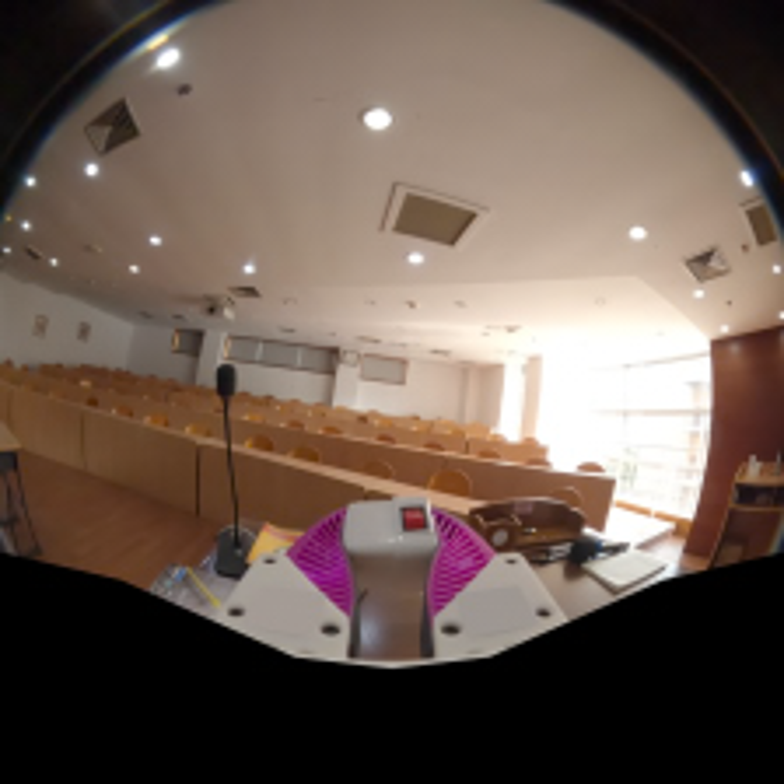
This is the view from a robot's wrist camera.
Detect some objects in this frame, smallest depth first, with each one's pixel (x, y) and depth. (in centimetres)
- black gooseneck microphone: [232, 544]; 54.0 cm
- wooden chair: [568, 495]; 207.2 cm
- wooden chair: [449, 481]; 269.5 cm
- wooden chair: [376, 467]; 291.3 cm
- wooden chair: [302, 453]; 316.6 cm
- wooden chair: [264, 442]; 320.2 cm

